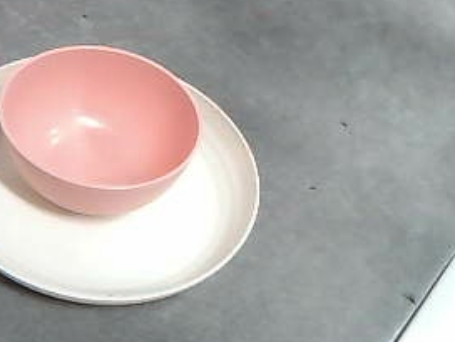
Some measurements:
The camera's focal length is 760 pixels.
Question: Picture-wise, does getting the plate near column 143, row 253 to the bowl near column 99, row 123 require moving it down or up?
Answer: Up.

Question: Suppose the fingers open to 3 in. Is the bowl near column 99, row 123 narrow enough to slip between them? (yes/no)
Answer: No.

Question: Should the plate near column 143, row 253 be slid right or left to be centred horizontally, assuming the camera doesn't move?
Answer: Right.

